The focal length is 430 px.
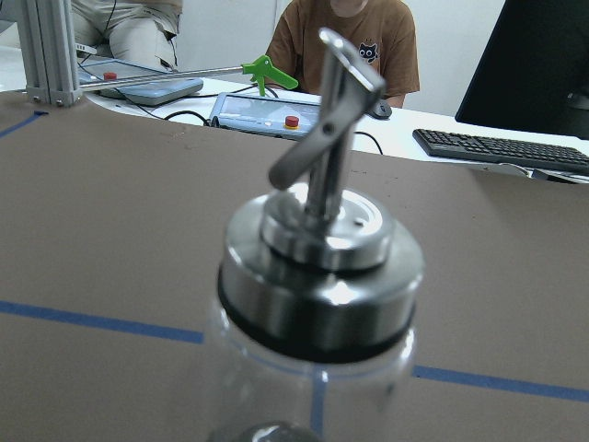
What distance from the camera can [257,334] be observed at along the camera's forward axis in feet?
0.315

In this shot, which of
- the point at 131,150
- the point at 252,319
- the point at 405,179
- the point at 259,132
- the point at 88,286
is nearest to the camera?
the point at 252,319

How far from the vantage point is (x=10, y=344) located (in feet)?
0.858

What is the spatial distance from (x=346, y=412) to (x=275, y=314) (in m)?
0.030

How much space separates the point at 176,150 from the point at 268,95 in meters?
0.684

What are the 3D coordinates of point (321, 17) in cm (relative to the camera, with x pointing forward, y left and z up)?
(144.1, -8.8, 68.3)

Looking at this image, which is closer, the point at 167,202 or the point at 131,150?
the point at 167,202

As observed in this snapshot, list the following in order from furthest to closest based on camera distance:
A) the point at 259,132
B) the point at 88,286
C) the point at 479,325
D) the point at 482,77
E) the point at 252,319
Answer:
the point at 259,132 → the point at 482,77 → the point at 479,325 → the point at 88,286 → the point at 252,319

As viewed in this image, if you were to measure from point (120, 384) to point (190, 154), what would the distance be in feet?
1.131

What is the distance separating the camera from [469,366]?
0.981 feet

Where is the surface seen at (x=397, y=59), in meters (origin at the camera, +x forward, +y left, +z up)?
(1.440, -0.343, 0.542)

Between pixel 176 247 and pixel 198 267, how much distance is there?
3.4 cm

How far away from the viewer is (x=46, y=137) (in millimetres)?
522

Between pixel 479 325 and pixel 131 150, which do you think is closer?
pixel 479 325

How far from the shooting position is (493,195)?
0.565 m

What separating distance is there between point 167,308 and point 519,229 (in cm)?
40.0

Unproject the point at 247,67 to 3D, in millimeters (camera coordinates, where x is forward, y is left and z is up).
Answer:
(1055, 120, 376)

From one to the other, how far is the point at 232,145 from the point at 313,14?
3.458ft

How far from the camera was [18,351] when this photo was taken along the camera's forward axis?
0.258m

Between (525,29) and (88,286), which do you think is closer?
(88,286)

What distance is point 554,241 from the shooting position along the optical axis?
47.9cm

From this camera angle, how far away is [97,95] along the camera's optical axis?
994mm

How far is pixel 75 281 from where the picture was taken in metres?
0.317
